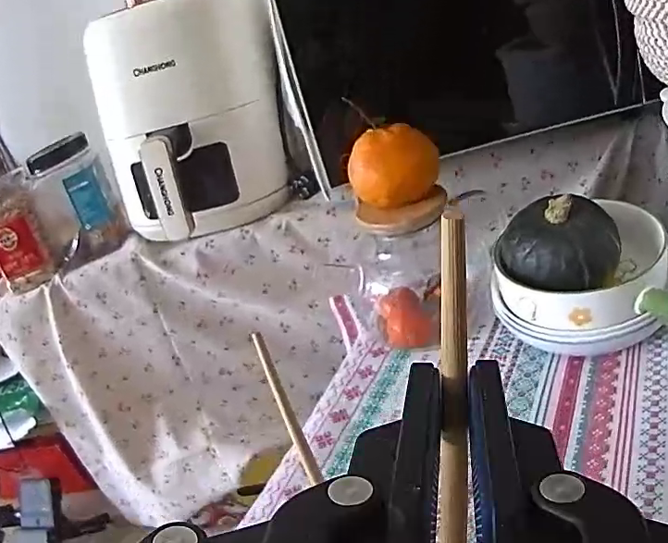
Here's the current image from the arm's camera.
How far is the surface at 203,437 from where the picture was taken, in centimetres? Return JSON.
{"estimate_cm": 72.1}
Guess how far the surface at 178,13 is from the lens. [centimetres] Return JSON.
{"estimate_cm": 57.5}
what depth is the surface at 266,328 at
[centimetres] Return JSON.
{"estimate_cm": 73.7}
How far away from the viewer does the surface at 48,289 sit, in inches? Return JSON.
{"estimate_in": 27.6}
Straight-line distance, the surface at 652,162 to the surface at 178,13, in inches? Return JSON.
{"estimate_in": 23.6}
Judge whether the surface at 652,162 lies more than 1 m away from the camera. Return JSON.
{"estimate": false}
